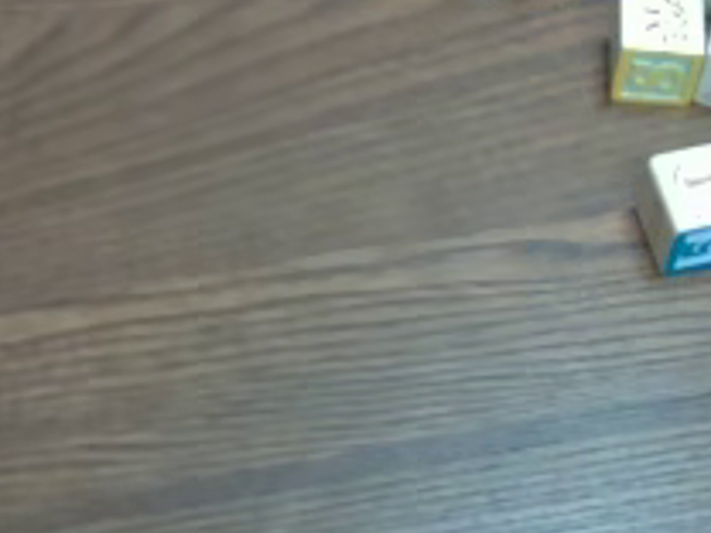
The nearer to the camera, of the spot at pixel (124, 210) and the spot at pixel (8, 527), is the spot at pixel (8, 527).
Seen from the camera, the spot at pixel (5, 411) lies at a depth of 14.5 in.
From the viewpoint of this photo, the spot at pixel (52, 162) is 16.3 in away.
